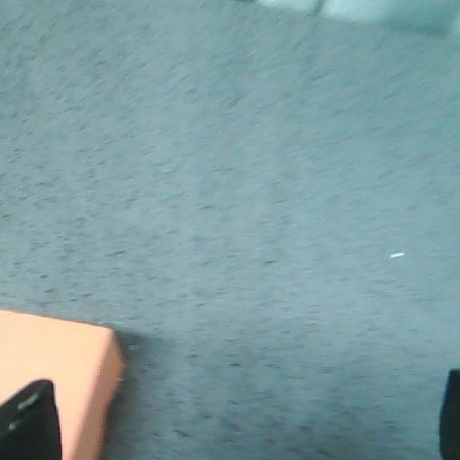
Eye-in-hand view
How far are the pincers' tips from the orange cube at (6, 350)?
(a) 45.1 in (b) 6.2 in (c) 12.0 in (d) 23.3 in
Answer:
b
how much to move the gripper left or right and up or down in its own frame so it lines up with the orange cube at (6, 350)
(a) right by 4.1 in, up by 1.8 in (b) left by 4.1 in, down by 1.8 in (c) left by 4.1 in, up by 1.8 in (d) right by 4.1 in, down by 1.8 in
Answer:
b
